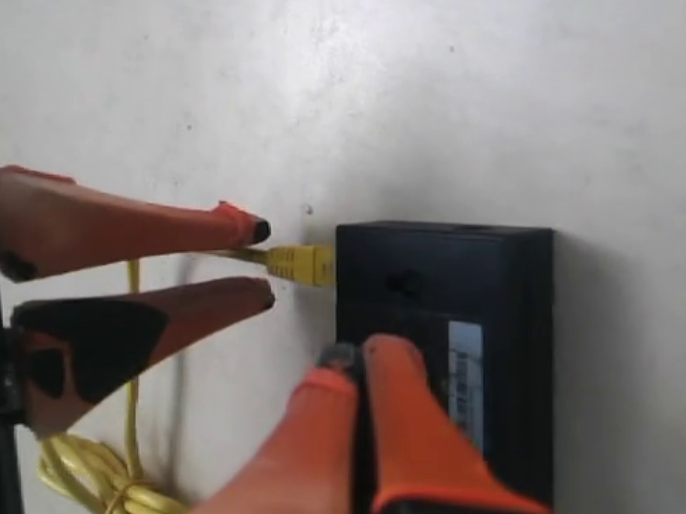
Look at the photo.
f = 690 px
Report the depth value at the surface at 305,225. (in cm)
Roughly 23.2 cm.
Given 6.6 cm, is the surface at 590,201 nearer the camera than that? Reply YES or NO.
NO
What depth does the camera see the surface at 3,342 at? (in cm)
Approximately 16.2 cm.
what is distance of the surface at 143,90 to the camera
(in cm)
Somewhere near 29.3 cm.
